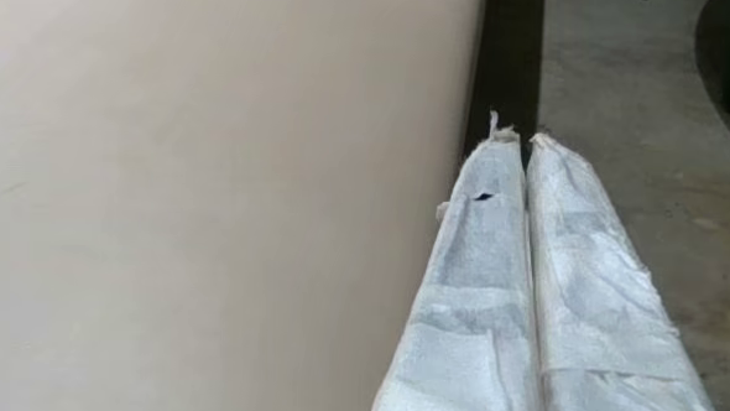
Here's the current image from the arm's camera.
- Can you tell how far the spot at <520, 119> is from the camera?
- 1.198m
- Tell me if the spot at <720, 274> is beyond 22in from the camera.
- yes
